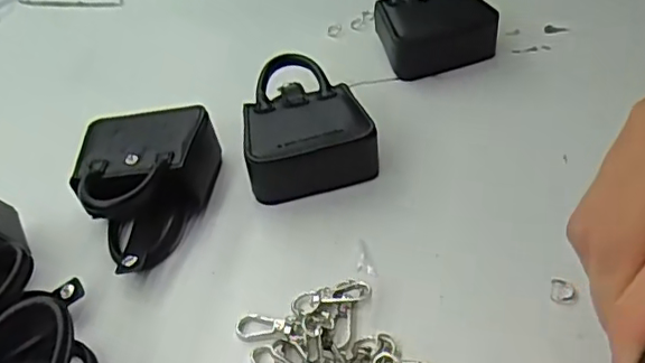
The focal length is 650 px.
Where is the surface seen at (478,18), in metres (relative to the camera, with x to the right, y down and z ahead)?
(0.108, -0.112, 0.448)

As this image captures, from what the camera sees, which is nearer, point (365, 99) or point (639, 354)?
point (639, 354)

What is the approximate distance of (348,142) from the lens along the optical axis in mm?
365

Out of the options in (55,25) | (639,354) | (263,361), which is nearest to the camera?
(639,354)

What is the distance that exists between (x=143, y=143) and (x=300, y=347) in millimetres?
156

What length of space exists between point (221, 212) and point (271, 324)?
92mm

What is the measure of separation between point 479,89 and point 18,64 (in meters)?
0.414

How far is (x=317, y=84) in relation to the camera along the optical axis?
0.412 m

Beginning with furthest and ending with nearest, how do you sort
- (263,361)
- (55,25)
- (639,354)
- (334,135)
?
(55,25) > (334,135) > (263,361) > (639,354)

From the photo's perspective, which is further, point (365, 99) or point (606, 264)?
point (365, 99)

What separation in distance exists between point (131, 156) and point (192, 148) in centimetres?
3.4

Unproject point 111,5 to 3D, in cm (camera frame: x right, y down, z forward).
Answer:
(-19.6, -16.4, 60.5)

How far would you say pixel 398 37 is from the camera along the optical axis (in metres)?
0.440

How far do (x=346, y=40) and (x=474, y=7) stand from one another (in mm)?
100

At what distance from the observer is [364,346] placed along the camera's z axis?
0.301 metres

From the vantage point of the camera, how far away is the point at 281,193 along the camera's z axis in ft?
1.238

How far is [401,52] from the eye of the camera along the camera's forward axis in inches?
17.50

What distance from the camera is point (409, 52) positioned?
1.457 feet

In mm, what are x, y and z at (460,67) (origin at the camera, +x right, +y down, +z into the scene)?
(98, -81, 462)

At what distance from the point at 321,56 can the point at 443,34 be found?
0.367ft

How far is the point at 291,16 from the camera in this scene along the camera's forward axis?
599 mm

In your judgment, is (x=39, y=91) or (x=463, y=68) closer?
(x=463, y=68)

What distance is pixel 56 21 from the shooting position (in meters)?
0.598
